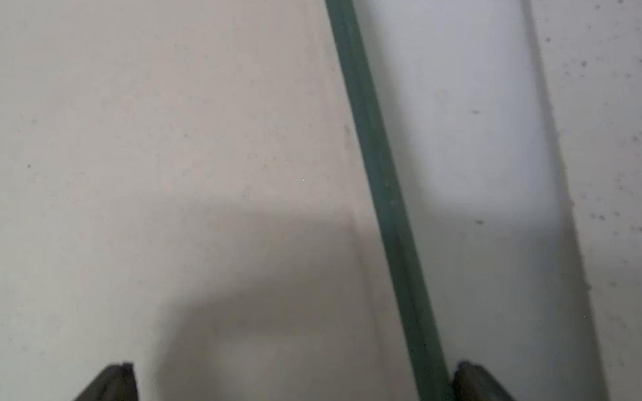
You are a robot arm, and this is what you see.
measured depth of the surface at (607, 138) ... 10.4 centimeters
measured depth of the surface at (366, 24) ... 11.5 centimeters
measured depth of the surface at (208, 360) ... 11.1 centimeters
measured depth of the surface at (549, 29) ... 10.8 centimeters
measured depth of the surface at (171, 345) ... 11.2 centimeters
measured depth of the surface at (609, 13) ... 10.8 centimeters
